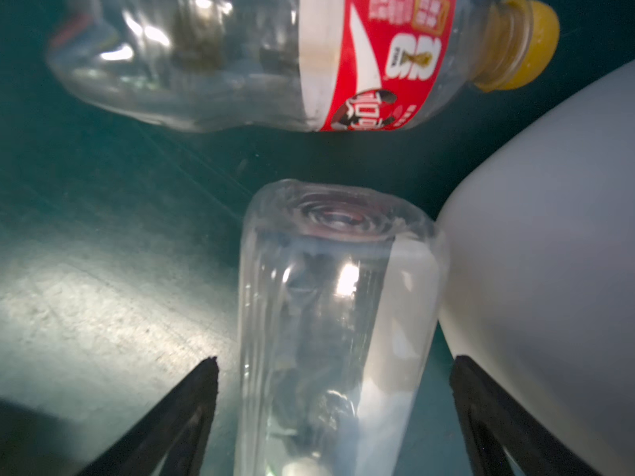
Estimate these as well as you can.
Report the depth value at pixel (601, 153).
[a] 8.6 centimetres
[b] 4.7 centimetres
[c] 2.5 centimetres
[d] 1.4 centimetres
a
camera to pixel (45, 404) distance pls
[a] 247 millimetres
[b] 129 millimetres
b
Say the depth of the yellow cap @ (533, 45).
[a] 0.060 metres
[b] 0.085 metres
b
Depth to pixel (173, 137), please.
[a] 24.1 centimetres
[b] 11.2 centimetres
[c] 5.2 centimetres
b
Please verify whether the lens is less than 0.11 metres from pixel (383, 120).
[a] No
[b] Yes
b
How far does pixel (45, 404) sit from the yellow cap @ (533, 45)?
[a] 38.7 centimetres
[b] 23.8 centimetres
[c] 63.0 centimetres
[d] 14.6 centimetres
b
